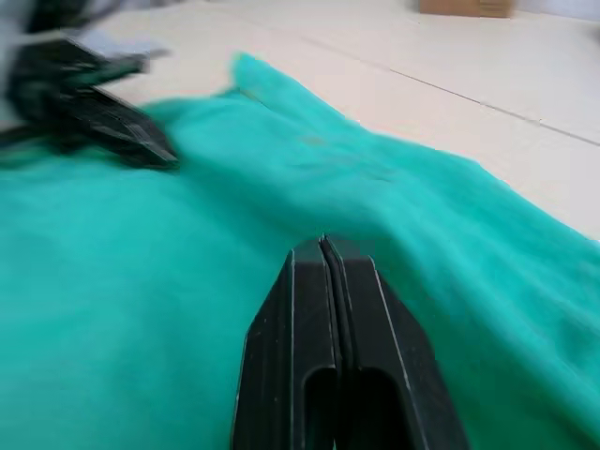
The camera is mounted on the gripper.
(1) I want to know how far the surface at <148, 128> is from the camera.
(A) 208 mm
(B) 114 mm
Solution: (A) 208 mm
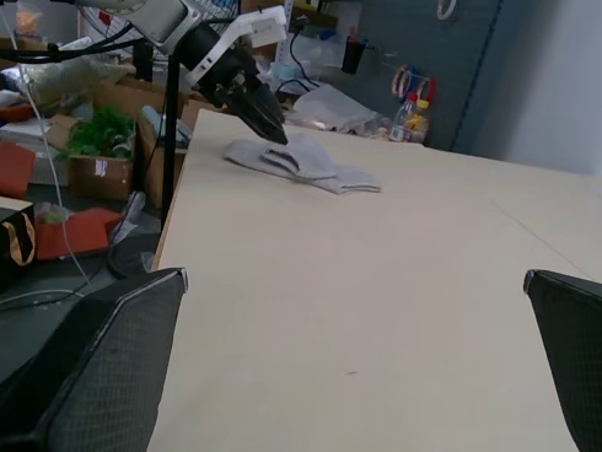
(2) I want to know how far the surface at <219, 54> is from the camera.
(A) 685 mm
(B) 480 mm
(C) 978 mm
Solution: (B) 480 mm
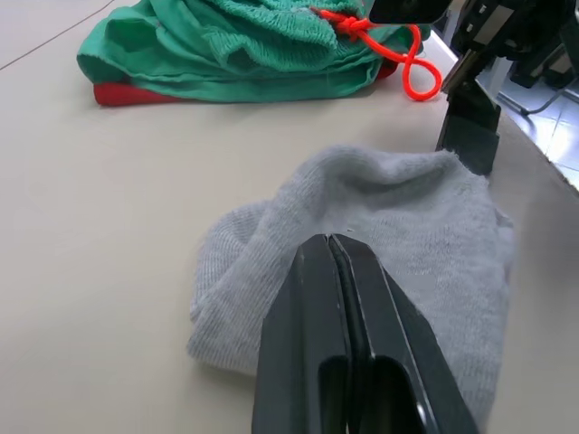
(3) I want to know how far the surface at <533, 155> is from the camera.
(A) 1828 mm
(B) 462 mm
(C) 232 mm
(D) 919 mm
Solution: (C) 232 mm
